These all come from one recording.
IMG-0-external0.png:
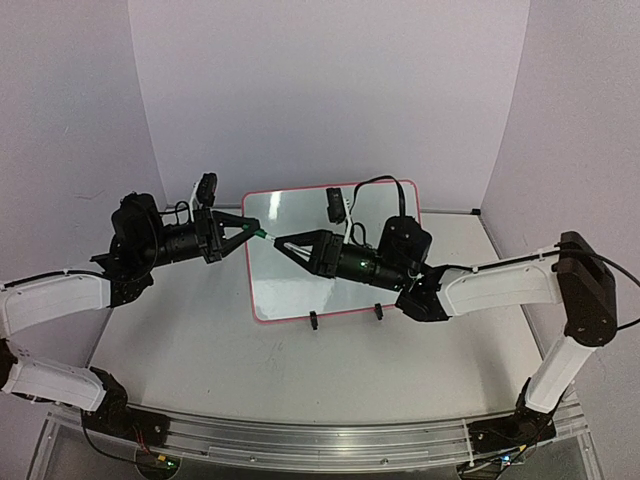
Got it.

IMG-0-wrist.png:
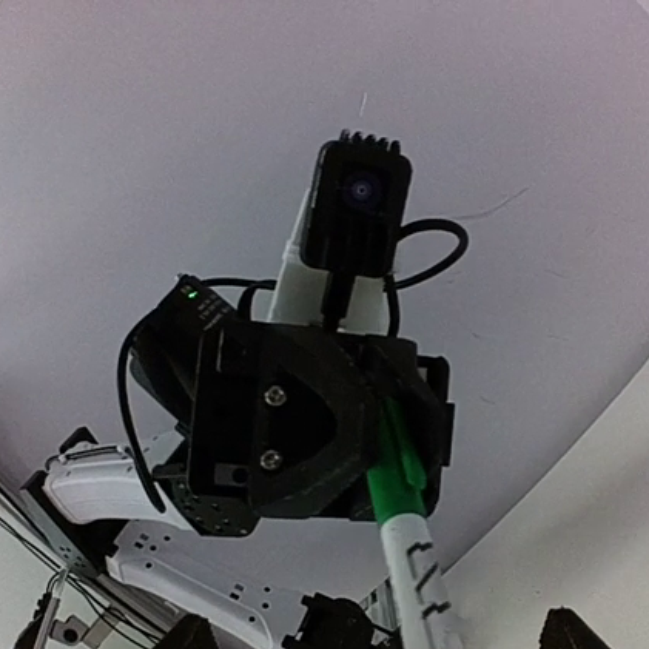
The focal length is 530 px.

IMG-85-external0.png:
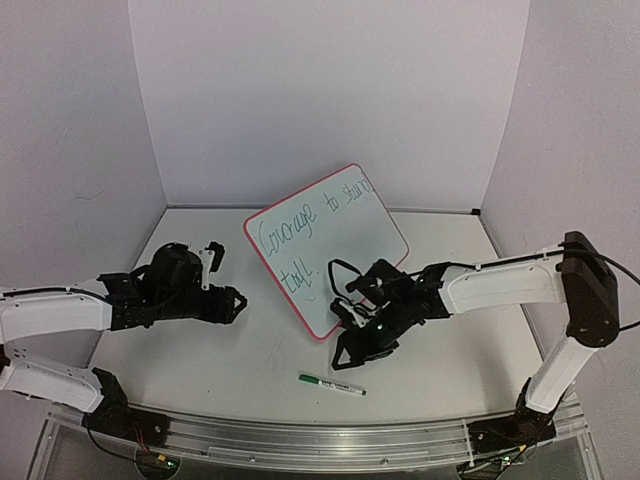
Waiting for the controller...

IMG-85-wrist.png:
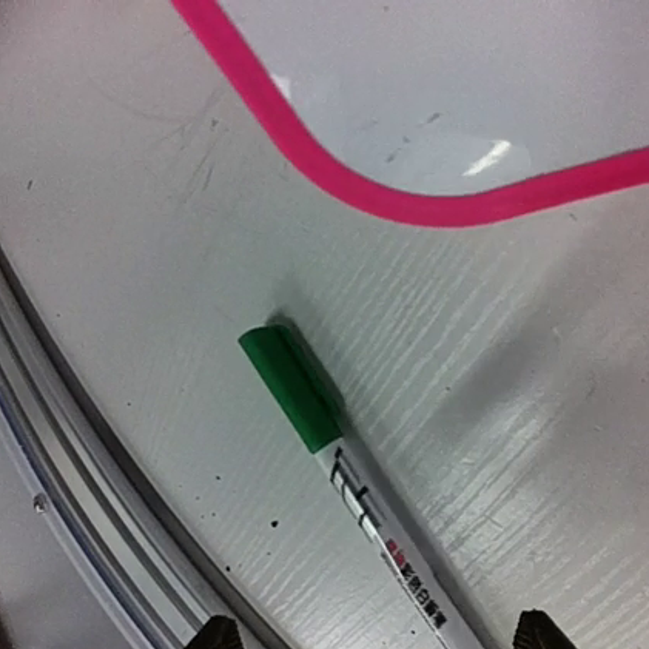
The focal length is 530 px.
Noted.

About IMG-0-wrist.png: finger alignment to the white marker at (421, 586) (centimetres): right 0.6; up 1.2
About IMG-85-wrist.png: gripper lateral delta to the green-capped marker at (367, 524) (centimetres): left 0.5
